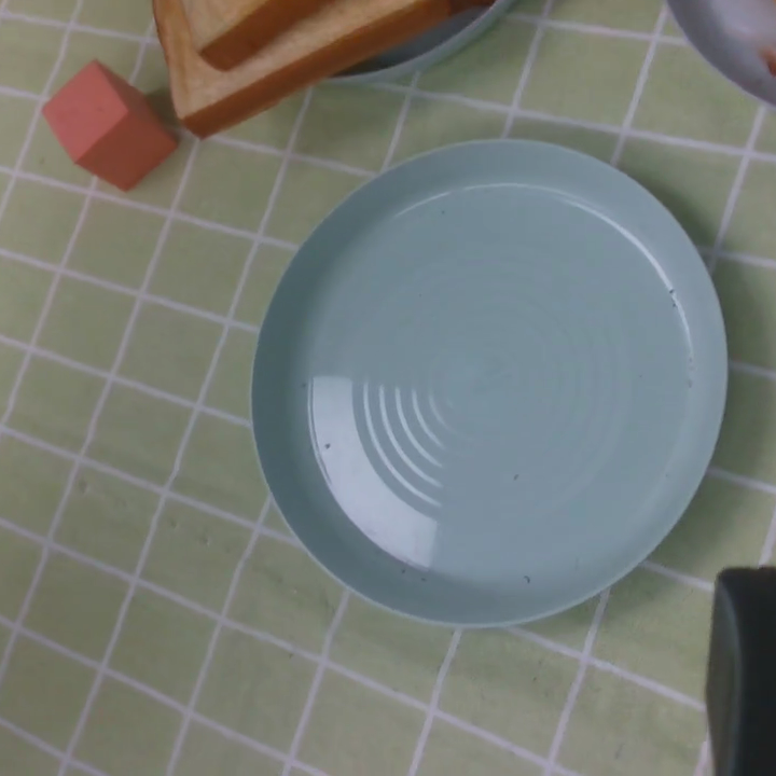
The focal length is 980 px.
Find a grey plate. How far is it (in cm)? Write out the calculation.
Pixel: (488, 370)
Edge pixels: (489, 142), (489, 624)
Size in pixels = 624 - 142 = 482 px
Actual size ≈ 18.3 cm
Depth = focal length · actual size / size in pixels = 980 · 18.3 / 482 = 37.2 cm
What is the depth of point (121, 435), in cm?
43.3
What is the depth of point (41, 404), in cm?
44.9
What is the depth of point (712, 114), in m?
0.373
